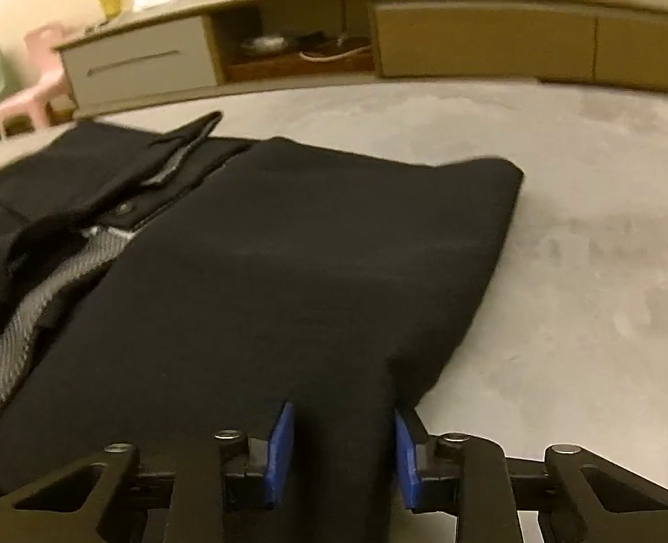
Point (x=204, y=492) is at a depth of 7.2 cm.
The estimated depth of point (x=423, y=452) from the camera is 9.4 cm.
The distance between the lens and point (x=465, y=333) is 18.9 cm.
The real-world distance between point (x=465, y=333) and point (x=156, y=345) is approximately 12.0 cm.
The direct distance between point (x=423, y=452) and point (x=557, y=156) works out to 27.1 cm.
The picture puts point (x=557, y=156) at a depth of 30.3 cm.
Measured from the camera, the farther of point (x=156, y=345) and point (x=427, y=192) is point (x=427, y=192).
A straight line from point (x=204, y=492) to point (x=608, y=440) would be 14.2 cm long.
